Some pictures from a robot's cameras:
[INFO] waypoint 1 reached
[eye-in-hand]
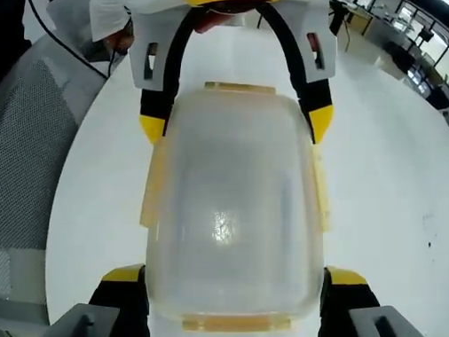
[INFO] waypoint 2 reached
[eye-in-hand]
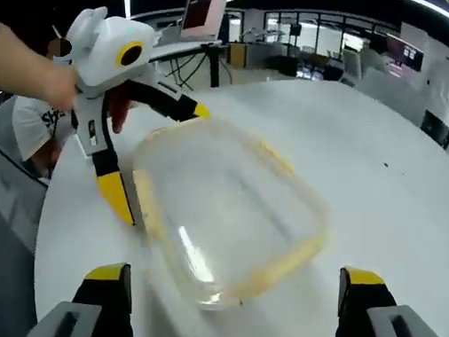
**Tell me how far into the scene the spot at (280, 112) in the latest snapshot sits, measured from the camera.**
409mm

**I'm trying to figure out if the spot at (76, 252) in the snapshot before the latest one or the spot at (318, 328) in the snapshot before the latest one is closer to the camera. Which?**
The spot at (318, 328) in the snapshot before the latest one

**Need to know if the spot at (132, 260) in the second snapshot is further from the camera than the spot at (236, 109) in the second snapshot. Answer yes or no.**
No

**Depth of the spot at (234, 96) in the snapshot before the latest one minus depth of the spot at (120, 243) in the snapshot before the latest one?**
41mm

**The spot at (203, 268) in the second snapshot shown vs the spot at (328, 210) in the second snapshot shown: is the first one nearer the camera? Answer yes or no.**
Yes

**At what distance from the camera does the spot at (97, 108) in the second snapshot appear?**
142mm

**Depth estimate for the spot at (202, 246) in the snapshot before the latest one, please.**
153mm

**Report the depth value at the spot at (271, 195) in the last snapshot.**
218mm

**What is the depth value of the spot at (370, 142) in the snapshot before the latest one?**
230mm

